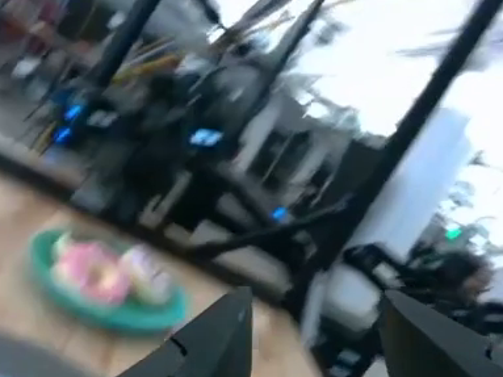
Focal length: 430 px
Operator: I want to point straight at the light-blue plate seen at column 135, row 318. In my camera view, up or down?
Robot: down
